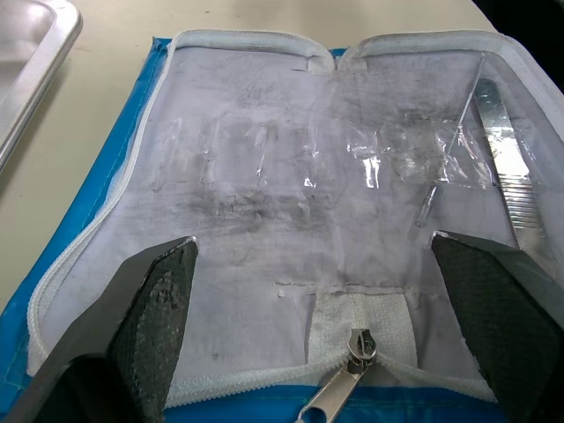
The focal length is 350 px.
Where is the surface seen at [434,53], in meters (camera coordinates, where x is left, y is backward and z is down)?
(-0.075, -0.171, -0.078)

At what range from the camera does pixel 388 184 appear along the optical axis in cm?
11.8

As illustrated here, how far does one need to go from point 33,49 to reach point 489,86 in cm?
23.3

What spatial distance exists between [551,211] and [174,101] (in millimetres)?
145

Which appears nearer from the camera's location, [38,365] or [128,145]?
[38,365]

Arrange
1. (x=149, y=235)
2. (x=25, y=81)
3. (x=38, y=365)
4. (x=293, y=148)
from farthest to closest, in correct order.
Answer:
(x=25, y=81) > (x=293, y=148) > (x=149, y=235) > (x=38, y=365)

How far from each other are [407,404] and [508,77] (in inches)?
5.94

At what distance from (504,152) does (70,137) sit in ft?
0.557

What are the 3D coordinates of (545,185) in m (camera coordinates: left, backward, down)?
(-0.089, -0.117, -0.009)

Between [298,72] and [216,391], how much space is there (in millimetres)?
135

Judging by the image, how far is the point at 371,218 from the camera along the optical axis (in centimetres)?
11.0

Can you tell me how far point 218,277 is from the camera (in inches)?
3.90

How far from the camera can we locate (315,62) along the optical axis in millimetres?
168

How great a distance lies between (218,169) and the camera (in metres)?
0.123

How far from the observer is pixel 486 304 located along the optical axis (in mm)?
74

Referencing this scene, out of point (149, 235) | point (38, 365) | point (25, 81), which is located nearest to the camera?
point (38, 365)

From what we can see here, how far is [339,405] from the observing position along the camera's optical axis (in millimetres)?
79

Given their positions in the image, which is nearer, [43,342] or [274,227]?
[43,342]

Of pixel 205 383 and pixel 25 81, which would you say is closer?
pixel 205 383

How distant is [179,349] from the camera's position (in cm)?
8.3

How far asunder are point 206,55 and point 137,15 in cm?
8.3

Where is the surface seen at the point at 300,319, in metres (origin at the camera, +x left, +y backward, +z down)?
(-0.005, -0.091, 0.028)

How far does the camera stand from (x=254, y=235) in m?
0.107
